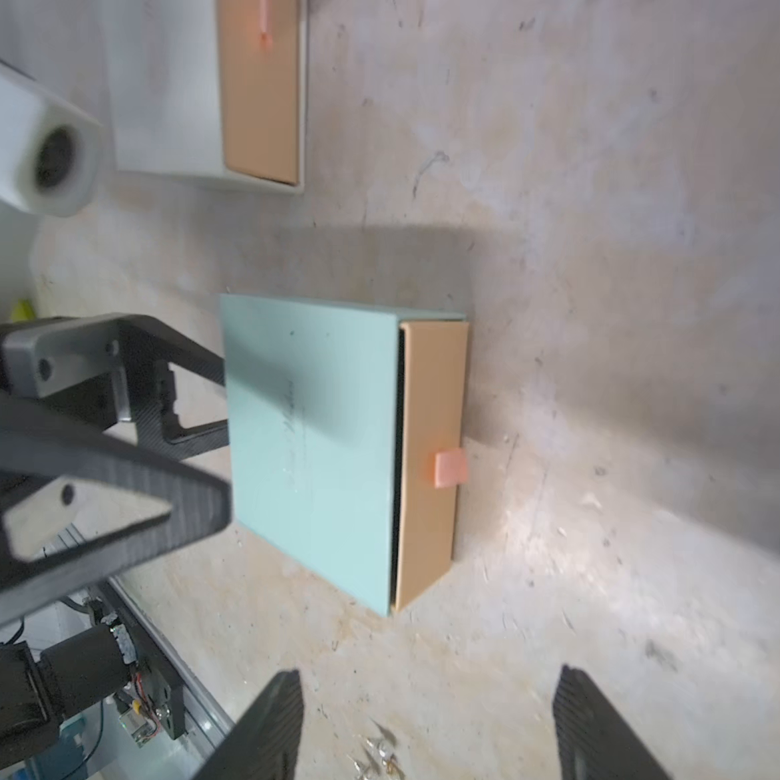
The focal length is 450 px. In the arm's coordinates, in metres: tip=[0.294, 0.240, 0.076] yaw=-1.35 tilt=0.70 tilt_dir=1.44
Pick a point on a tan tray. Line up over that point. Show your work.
Tan tray: pixel (259, 90)
Where the gripper would land: (559, 553)
Offset right in the image ≈ -0.114 m
Offset up in the image ≈ 0.141 m
Image right, in the arm's axes = (cos(yaw), sin(yaw)) = (cos(-1.35), sin(-1.35)) = (0.219, -0.976)
Image up, in the arm's axes = (-sin(yaw), cos(yaw)) = (0.976, 0.219)
Move = offset right × image right + offset up × image up = -0.114 × (0.219, -0.976) + 0.141 × (0.976, 0.219) = (0.113, 0.142) m
Goal = tip + move = (0.294, 0.240) + (0.113, 0.142) = (0.407, 0.382) m
Distance to move = √(0.113² + 0.142²) = 0.181 m
Lined up before moving (within 0.02 m)? 0.181 ≥ 0.02, so no
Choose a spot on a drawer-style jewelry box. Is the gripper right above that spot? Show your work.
Drawer-style jewelry box: pixel (167, 97)
Where the gripper would land: (559, 553)
Offset right in the image ≈ -0.153 m
Offset up in the image ≈ 0.144 m
Image right, in the arm's axes = (cos(yaw), sin(yaw)) = (cos(-1.35), sin(-1.35)) = (0.219, -0.976)
Image up, in the arm's axes = (-sin(yaw), cos(yaw)) = (0.976, 0.219)
Move = offset right × image right + offset up × image up = -0.153 × (0.219, -0.976) + 0.144 × (0.976, 0.219) = (0.107, 0.181) m
Goal = tip + move = (0.294, 0.240) + (0.107, 0.181) = (0.401, 0.421) m
Distance to move = √(0.107² + 0.181²) = 0.210 m
Lined up (within 0.02 m)? 0.210 ≥ 0.02, so no
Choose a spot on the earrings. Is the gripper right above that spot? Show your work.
Earrings: pixel (378, 761)
Where the gripper would land: (559, 553)
Offset right in the image ≈ -0.088 m
Offset up in the image ≈ -0.143 m
Image right, in the arm's axes = (cos(yaw), sin(yaw)) = (cos(-1.35), sin(-1.35)) = (0.219, -0.976)
Image up, in the arm's axes = (-sin(yaw), cos(yaw)) = (0.976, 0.219)
Move = offset right × image right + offset up × image up = -0.088 × (0.219, -0.976) + (-0.143) × (0.976, 0.219) = (-0.159, 0.055) m
Goal = tip + move = (0.294, 0.240) + (-0.159, 0.055) = (0.135, 0.295) m
Distance to move = √((-0.159)² + 0.055²) = 0.168 m
Lined up (within 0.02 m)? 0.168 ≥ 0.02, so no
